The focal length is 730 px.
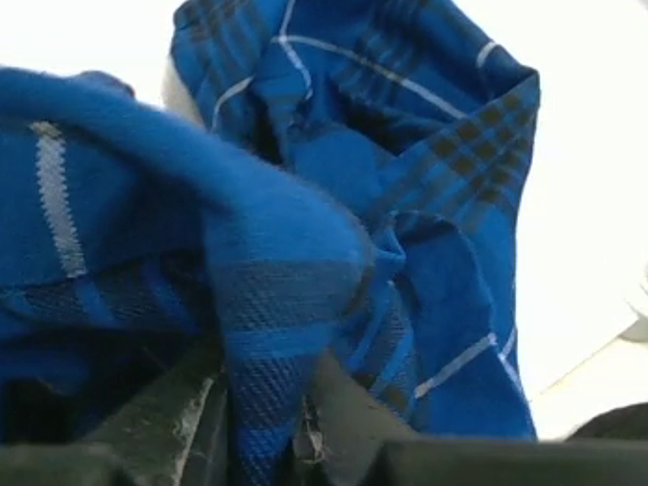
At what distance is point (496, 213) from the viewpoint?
28.9 cm

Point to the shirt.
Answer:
(298,190)

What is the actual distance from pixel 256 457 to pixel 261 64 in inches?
10.71

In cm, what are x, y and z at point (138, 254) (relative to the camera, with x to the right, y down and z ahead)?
(-3.0, 0.2, 11.5)

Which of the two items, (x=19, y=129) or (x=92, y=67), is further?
(x=92, y=67)

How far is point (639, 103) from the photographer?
498 millimetres

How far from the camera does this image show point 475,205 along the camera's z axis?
28.7 centimetres

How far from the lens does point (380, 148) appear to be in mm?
334

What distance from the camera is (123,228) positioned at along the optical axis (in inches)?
4.37

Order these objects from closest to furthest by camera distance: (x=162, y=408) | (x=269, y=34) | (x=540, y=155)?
(x=162, y=408)
(x=269, y=34)
(x=540, y=155)

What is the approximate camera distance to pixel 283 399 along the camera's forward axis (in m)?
0.098

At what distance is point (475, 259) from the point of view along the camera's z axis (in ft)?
0.914

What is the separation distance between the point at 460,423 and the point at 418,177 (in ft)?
0.311

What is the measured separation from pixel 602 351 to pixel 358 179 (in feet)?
0.606

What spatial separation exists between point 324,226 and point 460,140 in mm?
200

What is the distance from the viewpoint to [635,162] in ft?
1.551

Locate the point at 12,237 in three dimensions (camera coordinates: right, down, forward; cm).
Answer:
(-5.0, -0.1, 11.3)

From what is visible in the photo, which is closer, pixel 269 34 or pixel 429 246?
pixel 429 246
